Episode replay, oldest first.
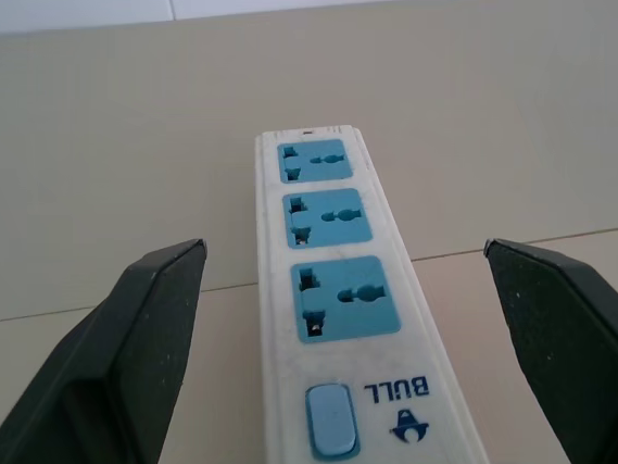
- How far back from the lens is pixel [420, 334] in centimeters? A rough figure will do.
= 12
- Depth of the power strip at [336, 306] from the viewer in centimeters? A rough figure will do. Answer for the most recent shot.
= 13
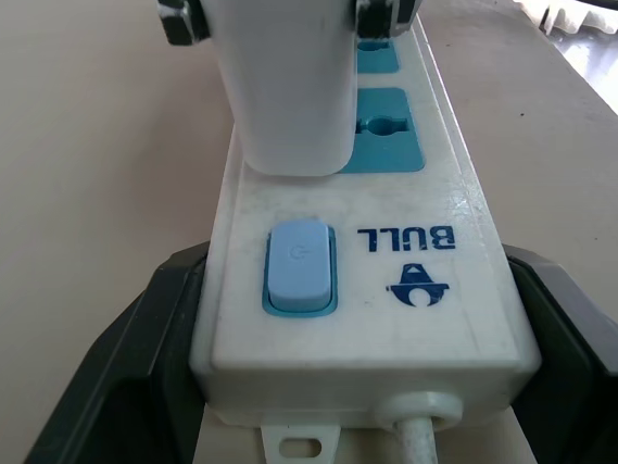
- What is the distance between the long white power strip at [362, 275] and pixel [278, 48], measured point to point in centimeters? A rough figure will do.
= 4
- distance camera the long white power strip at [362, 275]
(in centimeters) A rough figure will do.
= 8
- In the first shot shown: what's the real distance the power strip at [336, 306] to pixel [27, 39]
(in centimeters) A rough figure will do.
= 48
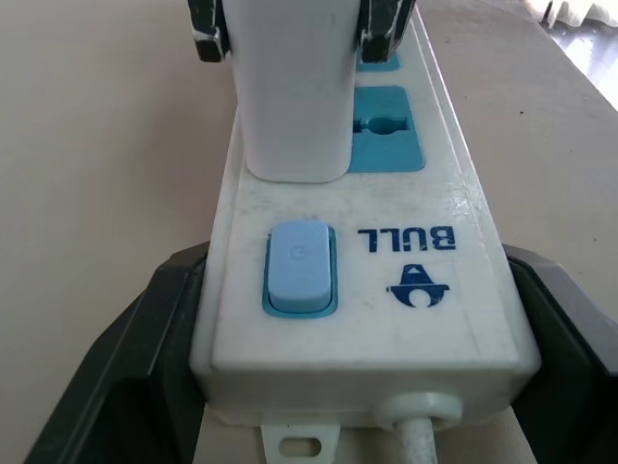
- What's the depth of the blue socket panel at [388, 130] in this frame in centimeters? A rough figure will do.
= 11
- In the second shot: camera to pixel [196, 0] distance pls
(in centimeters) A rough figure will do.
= 6
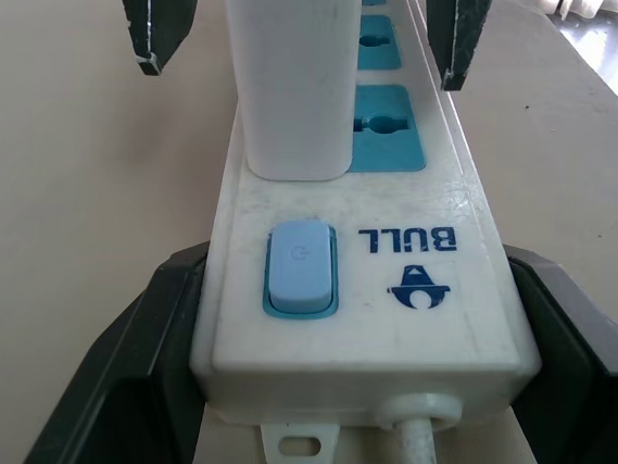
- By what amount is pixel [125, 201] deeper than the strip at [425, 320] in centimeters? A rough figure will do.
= 6
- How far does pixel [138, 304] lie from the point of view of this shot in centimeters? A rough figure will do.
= 7
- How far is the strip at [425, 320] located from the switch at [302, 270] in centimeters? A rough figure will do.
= 2
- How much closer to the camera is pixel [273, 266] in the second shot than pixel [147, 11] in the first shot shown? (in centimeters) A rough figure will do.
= 34
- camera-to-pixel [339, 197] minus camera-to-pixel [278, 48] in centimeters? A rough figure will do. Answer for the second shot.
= 2
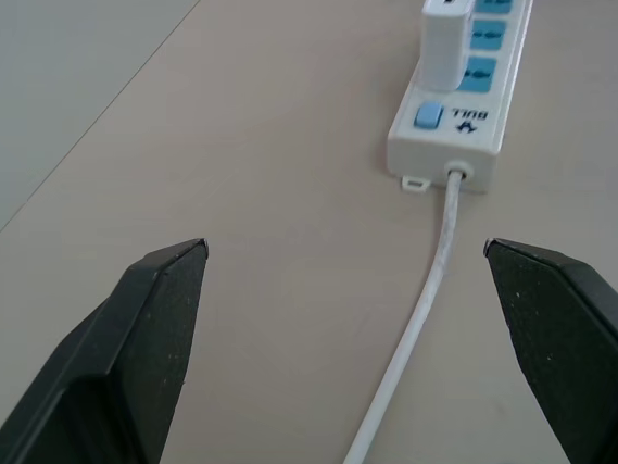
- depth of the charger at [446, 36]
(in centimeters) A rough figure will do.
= 21
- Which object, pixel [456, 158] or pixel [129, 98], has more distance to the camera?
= pixel [129, 98]
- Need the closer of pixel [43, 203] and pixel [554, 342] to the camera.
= pixel [554, 342]
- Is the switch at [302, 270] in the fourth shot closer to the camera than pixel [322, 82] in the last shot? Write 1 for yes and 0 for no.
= 1
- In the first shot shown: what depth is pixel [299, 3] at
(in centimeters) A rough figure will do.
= 43
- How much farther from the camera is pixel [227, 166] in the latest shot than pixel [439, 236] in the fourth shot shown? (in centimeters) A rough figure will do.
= 20
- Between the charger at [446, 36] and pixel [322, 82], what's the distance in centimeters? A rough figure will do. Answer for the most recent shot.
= 12
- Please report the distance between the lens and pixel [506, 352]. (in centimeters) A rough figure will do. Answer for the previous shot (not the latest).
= 7
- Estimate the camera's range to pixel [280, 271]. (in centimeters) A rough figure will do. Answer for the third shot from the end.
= 8
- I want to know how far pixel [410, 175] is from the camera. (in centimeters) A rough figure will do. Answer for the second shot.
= 10
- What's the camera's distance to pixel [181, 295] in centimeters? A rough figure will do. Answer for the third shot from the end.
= 7
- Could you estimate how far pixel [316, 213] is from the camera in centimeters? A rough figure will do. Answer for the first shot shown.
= 17
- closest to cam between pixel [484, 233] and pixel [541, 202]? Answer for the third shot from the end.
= pixel [484, 233]
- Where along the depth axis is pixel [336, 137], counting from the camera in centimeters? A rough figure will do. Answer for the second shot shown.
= 9
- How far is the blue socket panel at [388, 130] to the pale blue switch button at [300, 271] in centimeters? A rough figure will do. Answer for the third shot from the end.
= 5
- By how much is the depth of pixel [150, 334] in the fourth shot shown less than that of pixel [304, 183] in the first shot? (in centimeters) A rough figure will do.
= 12
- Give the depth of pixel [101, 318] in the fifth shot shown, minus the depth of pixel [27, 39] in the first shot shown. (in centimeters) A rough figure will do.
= -37
